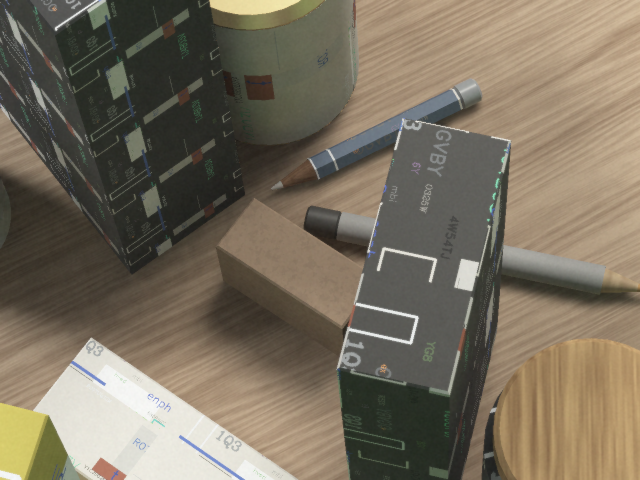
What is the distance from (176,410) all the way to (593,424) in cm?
18.7

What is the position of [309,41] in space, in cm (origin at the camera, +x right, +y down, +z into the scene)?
(-0.4, -7.5, 88.1)

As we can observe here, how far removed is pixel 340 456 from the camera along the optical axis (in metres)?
0.91

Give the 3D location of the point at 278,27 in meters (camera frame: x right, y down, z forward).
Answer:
(-0.015, -0.079, 0.860)

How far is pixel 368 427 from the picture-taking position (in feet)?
2.55

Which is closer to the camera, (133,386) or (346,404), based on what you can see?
(346,404)

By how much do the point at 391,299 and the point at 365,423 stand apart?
0.184 ft

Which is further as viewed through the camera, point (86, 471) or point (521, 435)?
point (86, 471)

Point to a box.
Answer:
[425,307]

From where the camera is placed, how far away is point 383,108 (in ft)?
3.16

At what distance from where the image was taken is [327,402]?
91.4cm

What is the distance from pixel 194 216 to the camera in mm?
932

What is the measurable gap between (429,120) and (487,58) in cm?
4.1

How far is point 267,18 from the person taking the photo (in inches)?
33.77

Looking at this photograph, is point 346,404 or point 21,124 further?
point 21,124

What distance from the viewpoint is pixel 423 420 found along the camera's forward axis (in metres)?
0.75

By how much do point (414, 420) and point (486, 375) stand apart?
6.34 inches

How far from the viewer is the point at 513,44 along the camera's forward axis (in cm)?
97.1
